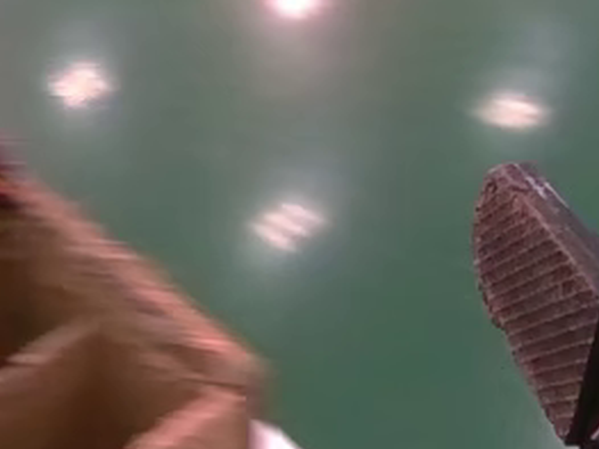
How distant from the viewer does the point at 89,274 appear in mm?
424

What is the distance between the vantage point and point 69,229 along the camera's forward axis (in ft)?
1.418

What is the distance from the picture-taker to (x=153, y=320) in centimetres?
40.0

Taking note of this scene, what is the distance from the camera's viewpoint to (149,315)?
401mm

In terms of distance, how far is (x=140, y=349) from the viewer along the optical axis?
0.415 metres
